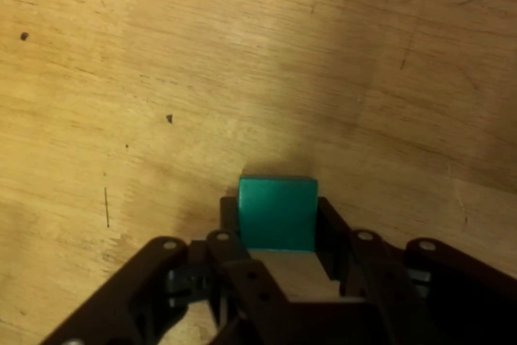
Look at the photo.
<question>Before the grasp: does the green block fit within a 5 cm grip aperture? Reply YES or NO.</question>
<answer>YES.</answer>
